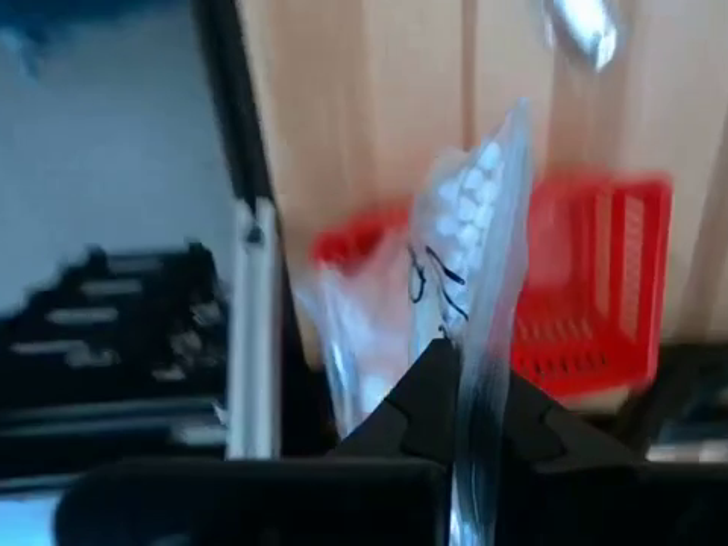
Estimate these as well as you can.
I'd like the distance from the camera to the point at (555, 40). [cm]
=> Depth: 21.9 cm.
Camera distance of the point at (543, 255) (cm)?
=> That's 27.0 cm.
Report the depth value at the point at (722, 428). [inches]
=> Depth: 11.8 in.
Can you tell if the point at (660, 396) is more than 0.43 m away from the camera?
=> nope
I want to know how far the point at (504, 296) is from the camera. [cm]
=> Maybe 8.8 cm.
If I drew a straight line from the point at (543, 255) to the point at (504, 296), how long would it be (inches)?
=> It comes to 7.8 in.
